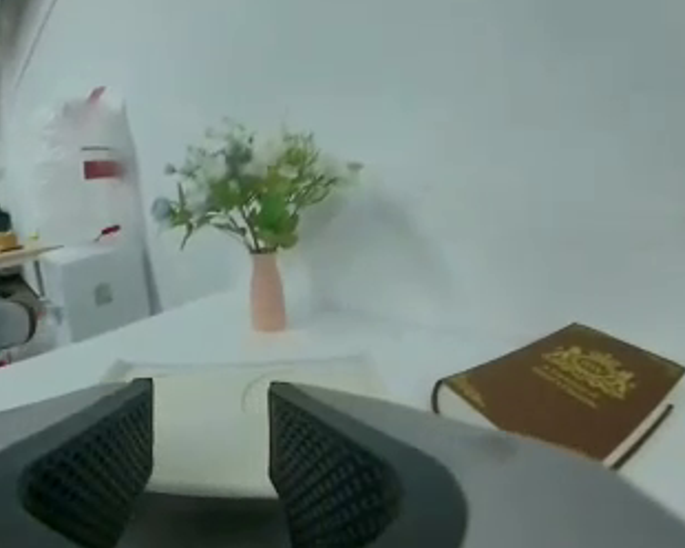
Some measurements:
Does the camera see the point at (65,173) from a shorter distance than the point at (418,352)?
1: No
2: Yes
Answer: 1
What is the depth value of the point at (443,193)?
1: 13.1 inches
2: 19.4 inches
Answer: 2
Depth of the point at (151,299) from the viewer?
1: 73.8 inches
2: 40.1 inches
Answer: 2
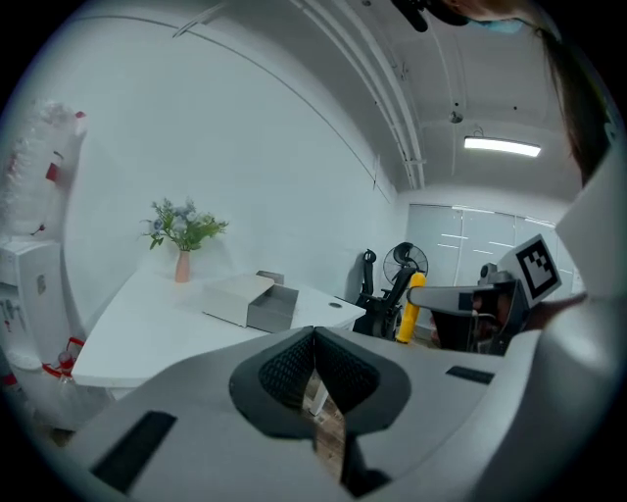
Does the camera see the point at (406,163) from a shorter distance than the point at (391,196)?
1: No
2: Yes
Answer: 2
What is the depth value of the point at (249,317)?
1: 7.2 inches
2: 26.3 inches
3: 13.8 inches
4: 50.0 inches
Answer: 3
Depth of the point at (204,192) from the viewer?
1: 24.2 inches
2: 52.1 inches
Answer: 1
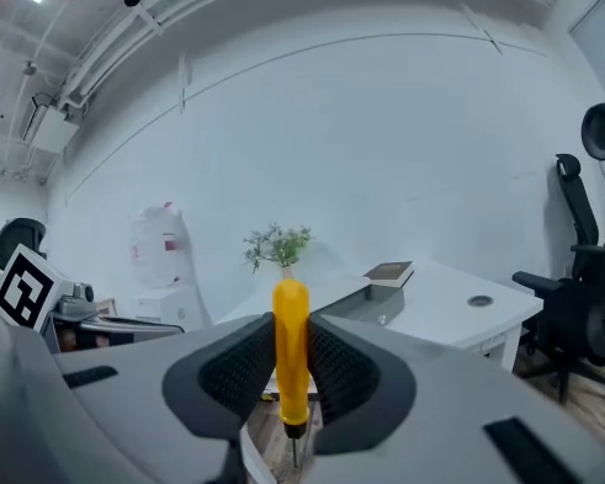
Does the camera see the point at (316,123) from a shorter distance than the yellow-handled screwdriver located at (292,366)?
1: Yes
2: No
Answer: 2
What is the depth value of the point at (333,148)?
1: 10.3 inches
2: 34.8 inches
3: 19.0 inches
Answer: 2
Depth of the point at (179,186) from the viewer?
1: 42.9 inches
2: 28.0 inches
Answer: 1
